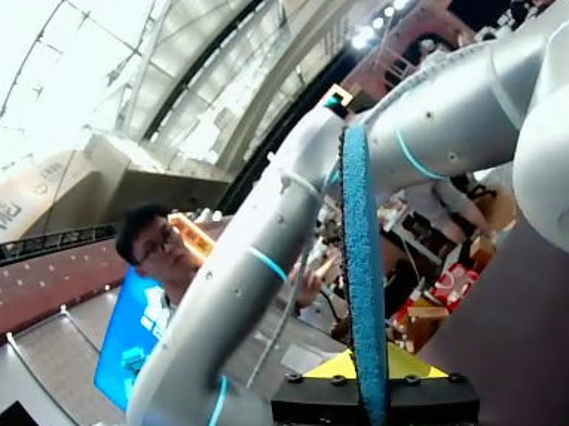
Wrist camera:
### Is point (x=495, y=358) at a shallower depth than point (x=242, y=144)? Answer yes or no.
yes

### How far does point (x=283, y=25) lie from the point of view of this shot?
6.20 meters

### Quick one: depth of point (x=352, y=69)?
6.98 meters

### Compared with point (x=190, y=120), is point (x=280, y=104) closer to the camera? Answer yes or no.
no

### Point (x=483, y=296) — depth?
0.70 meters

### How far is point (x=483, y=296) from point (x=352, y=69)?
7.40 meters

